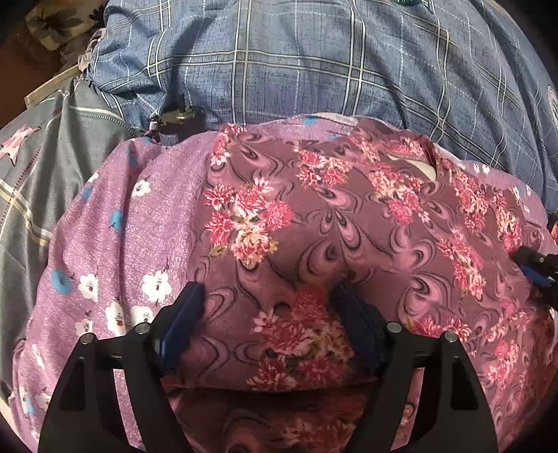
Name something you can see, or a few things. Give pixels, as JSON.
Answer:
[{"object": "lilac cloth", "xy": [115, 244]}, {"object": "white label", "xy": [424, 169]}, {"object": "pink star", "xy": [19, 143]}, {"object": "mauve garment", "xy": [349, 216]}]

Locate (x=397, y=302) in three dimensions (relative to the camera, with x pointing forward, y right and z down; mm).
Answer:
(147, 107, 62)

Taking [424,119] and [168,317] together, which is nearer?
[168,317]

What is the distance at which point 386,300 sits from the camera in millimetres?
150

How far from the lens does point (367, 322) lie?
0.249 ft

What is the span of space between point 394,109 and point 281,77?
15.3 cm

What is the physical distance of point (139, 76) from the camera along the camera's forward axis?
0.735 feet

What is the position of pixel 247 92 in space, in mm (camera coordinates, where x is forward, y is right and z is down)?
(241, -28, -178)

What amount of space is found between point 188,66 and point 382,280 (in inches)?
14.07

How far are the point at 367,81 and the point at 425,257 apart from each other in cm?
21.8

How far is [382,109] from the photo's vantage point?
0.218 meters

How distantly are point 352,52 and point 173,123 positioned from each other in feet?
0.853

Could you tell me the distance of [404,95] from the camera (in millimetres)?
198

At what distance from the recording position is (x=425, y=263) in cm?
17.0

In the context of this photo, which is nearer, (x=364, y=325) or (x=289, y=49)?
(x=364, y=325)

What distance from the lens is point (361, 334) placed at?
0.077 meters

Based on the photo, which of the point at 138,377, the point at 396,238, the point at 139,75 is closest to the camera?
the point at 138,377

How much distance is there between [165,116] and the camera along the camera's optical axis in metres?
0.259
